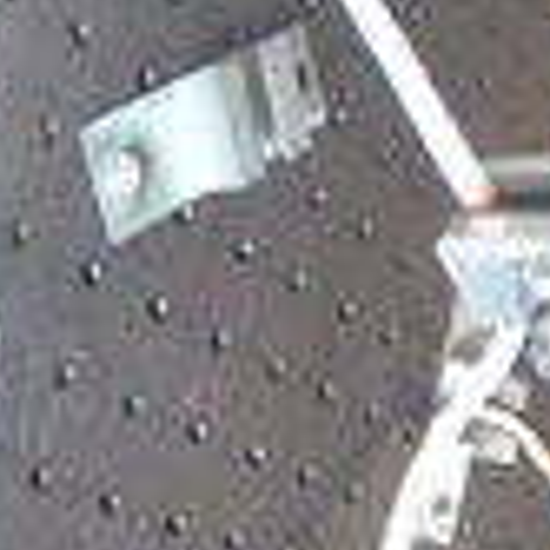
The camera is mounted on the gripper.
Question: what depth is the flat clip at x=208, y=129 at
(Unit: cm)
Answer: 22.0

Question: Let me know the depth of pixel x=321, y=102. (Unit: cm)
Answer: 25.5

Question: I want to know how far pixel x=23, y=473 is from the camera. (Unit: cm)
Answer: 20.5

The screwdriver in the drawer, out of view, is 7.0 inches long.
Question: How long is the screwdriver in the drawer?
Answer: The screwdriver in the drawer is 7.0 inches long.

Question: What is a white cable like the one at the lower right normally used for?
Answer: It is normally used to carry electrical power or signals.

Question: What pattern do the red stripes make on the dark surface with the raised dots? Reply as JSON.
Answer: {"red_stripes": false, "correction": "The dark surface has no red stripes; it is covered with rows of small dots."}

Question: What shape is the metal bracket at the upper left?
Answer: A bent, stepped rectangular strip

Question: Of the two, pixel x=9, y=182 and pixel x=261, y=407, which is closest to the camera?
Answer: pixel x=9, y=182

